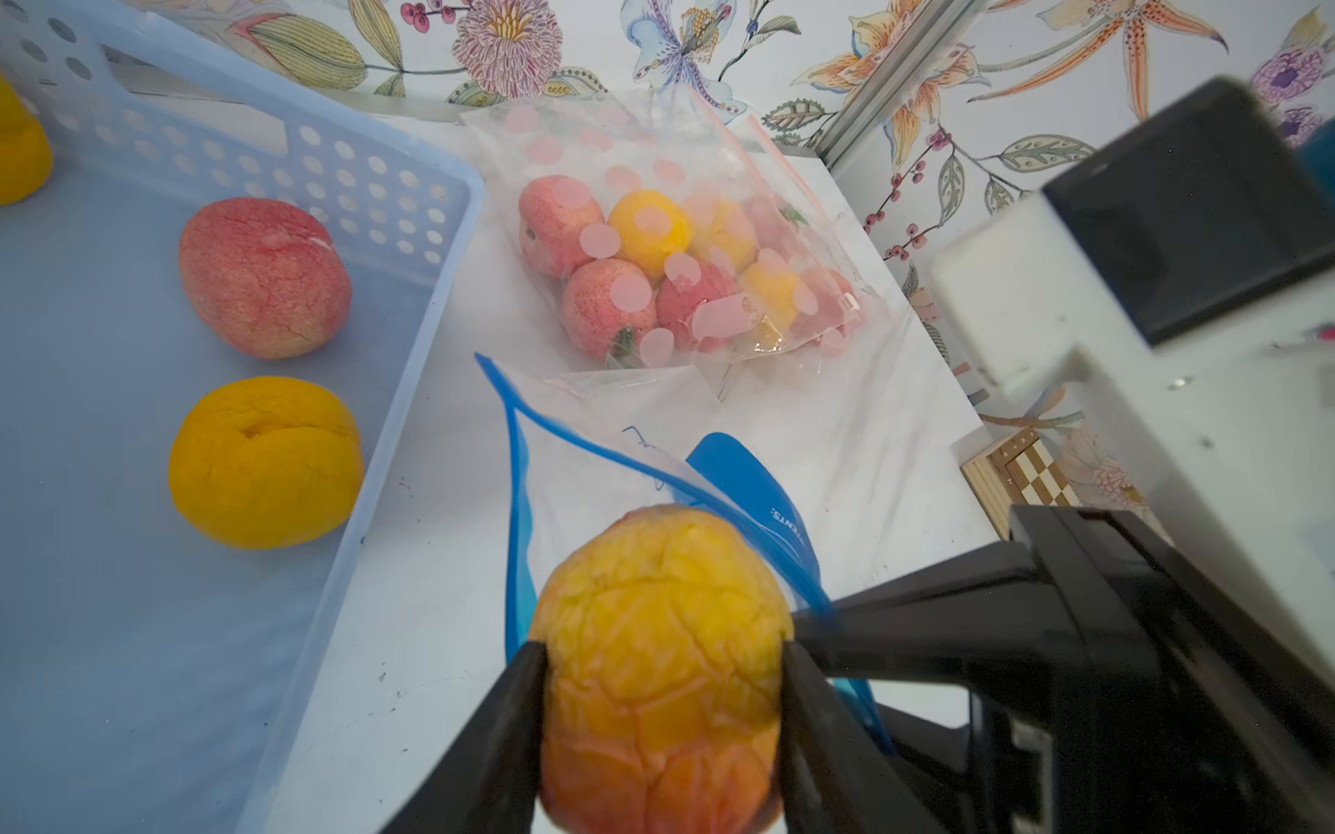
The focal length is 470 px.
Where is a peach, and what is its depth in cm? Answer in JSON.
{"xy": [266, 282], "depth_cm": 20.4}
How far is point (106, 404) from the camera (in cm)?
20.2
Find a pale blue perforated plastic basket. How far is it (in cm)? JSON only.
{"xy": [164, 635], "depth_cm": 18.3}
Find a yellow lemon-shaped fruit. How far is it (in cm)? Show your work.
Pixel: (266, 450)
Edge pixels: (265, 377), (265, 548)
Size in pixels = 548 - 377 = 171 px
Physical size: about 6.3 cm
Depth = focal length * physical size / size in pixels = 470 * 6.3 / 171 = 17.3 cm
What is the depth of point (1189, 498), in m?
0.074
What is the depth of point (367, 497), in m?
0.162
